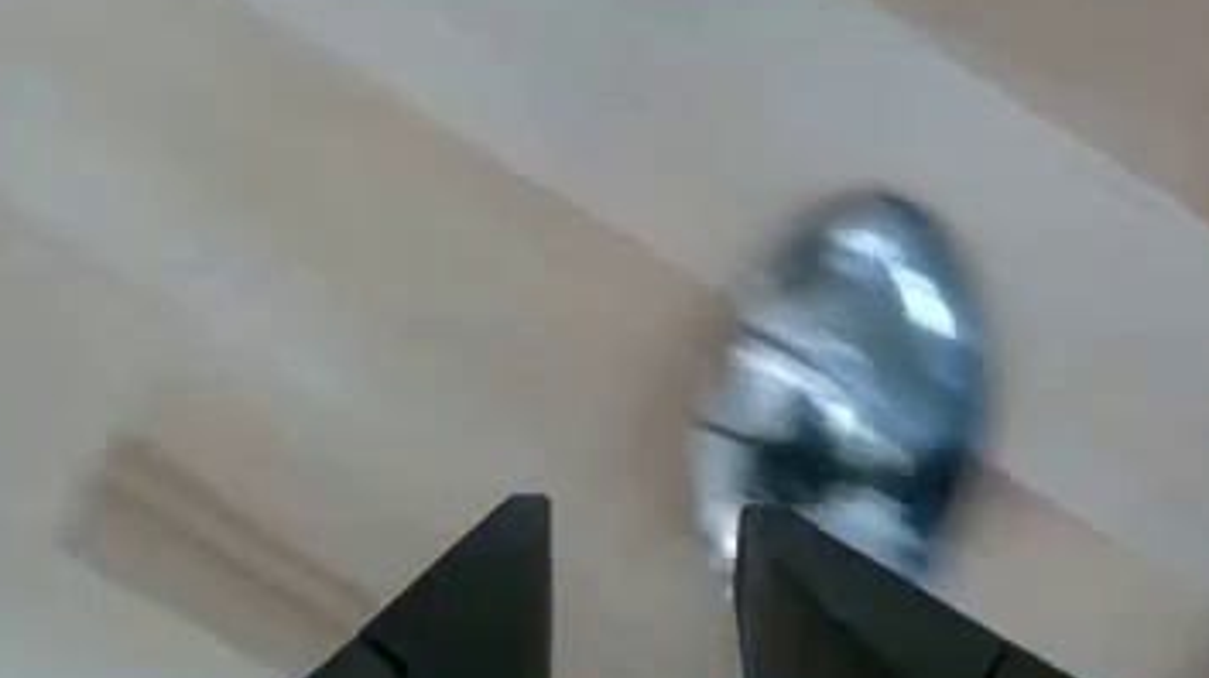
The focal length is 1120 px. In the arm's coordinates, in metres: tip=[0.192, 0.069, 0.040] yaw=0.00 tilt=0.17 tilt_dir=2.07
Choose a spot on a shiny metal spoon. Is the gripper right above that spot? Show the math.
Shiny metal spoon: pixel (837, 433)
Going straight down, the gripper lands at: (649, 407)
Gap right in the image ~ 0.027 m
Gap up in the image ~ -0.003 m
Image right, in the arm's axes = (cos(yaw), sin(yaw)) = (cos(0.00), sin(0.00)) = (1.000, 0.000)
Image up, in the arm's axes = (-sin(yaw), cos(yaw)) = (0.000, 1.000)
Move = gap right * image right + gap up * image up = 0.027 * (1.000, 0.000) + (-0.003) * (0.000, 1.000) = (0.027, -0.003) m
Goal = tip + move = (0.192, 0.069) + (0.027, -0.003) = (0.219, 0.066) m
Distance to move = sqrt(0.027**2 + (-0.003)**2) = 0.027 m
Lined up (within 0.02 m)? 0.027 >= 0.02, so no
